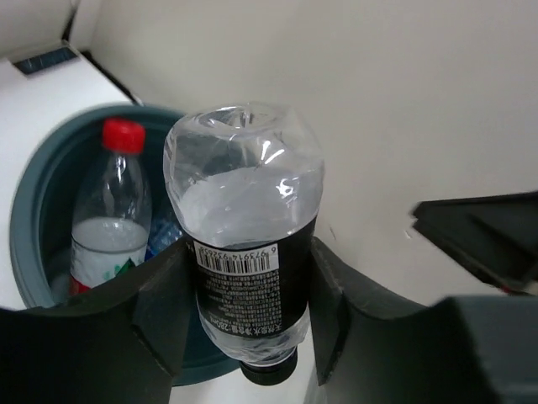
Input: State the position of the bottle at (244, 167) relative to the fingertips of the gripper as x, y, z values in mm, with the camera axes being x right, y down, z forward.
Output: -1, -29, -37
